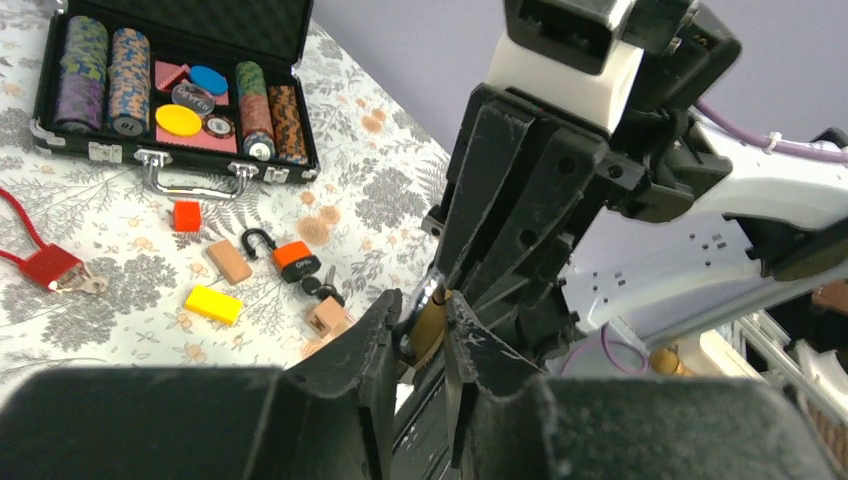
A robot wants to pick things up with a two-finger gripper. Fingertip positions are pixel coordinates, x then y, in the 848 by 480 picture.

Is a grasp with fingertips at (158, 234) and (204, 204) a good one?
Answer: Yes

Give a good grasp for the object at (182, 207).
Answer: [[161, 219], [208, 221]]

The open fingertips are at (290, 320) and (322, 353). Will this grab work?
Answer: No

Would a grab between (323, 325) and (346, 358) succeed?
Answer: No

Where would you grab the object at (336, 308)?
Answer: [[307, 305], [339, 335]]

